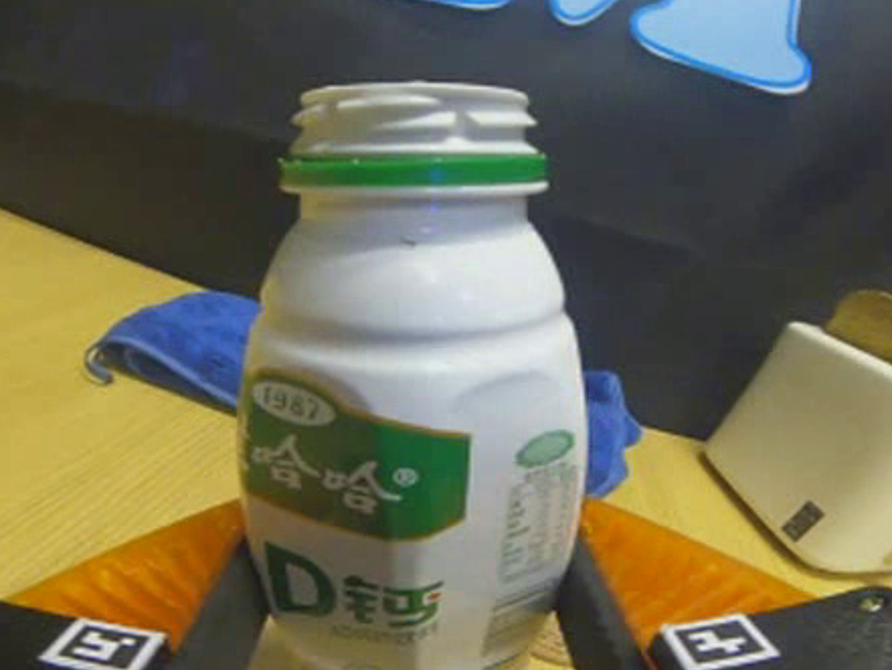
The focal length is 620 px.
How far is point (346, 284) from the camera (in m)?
0.084
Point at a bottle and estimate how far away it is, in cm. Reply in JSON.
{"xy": [415, 446], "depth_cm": 8.2}
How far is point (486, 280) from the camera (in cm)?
8.4
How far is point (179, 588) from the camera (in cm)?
9.4
